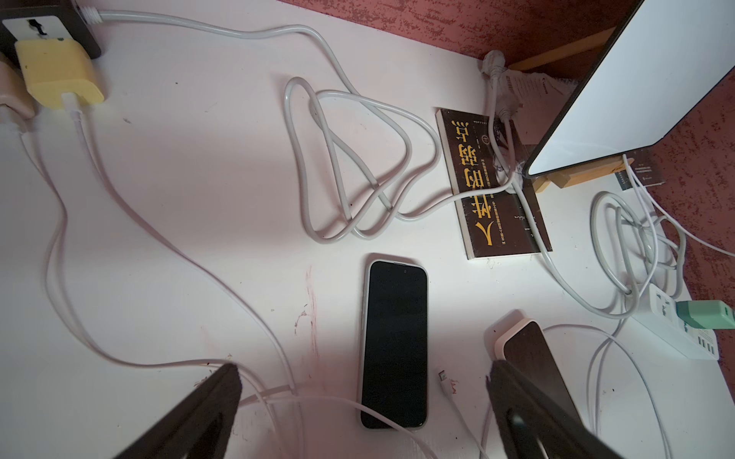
1. How far does the TCP still need to travel forward to reach the level of the phone seen at column 394, row 370?
4.1 in
2. How far are the gripper fingertips from the book seen at column 496, row 231?
12.1 in
3. Is the gripper more to the left than the phone seen at column 394, row 370 is? Reply YES or NO.
YES
